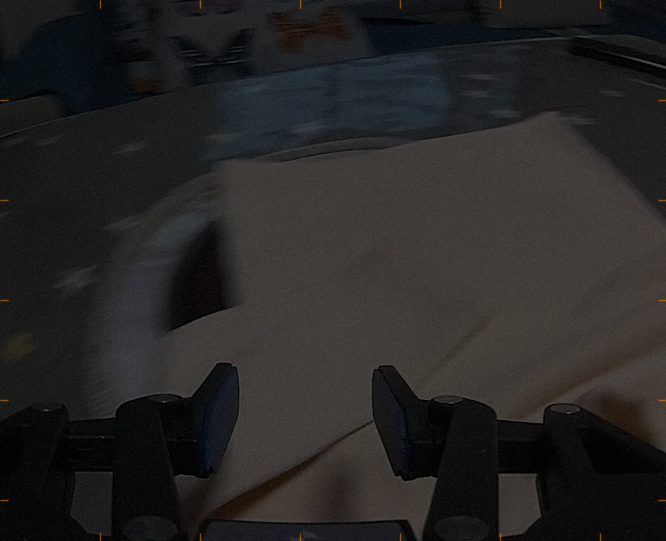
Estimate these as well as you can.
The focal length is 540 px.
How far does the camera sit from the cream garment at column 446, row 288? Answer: 11.4in
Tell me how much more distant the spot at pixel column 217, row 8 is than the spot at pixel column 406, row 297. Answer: 42.0in
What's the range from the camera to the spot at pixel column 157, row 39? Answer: 53.0in
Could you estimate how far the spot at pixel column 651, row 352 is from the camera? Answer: 9.3in
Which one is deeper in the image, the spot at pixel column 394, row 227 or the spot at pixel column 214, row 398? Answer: The spot at pixel column 394, row 227
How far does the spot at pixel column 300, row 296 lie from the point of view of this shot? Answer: 11.4in
